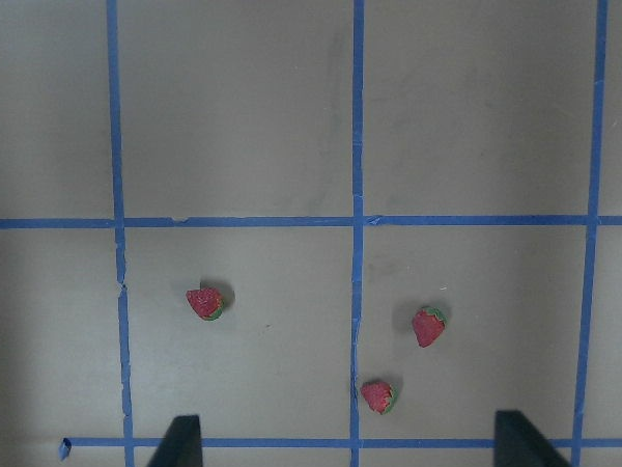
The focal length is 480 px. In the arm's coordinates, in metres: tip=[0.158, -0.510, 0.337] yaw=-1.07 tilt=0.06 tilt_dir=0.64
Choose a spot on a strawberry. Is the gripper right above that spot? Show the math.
Strawberry: pixel (206, 301)
Going straight down, the gripper lands at: (326, 291)
Gap right in the picture ~ -0.118 m
Gap up in the picture ~ -0.004 m
Picture right, in the arm's axes = (cos(yaw), sin(yaw)) = (cos(-1.07), sin(-1.07)) = (0.480, -0.877)
Picture up, in the arm's axes = (-sin(yaw), cos(yaw)) = (0.877, 0.480)
Move = gap right * picture right + gap up * picture up = -0.118 * (0.480, -0.877) + (-0.004) * (0.877, 0.480) = (-0.060, 0.102) m
Target = tip + move = (0.158, -0.510) + (-0.060, 0.102) = (0.098, -0.408) m
Length of the move = sqrt((-0.060)**2 + 0.102**2) = 0.118 m
Lined up (within 0.02 m)? 0.118 >= 0.02, so no
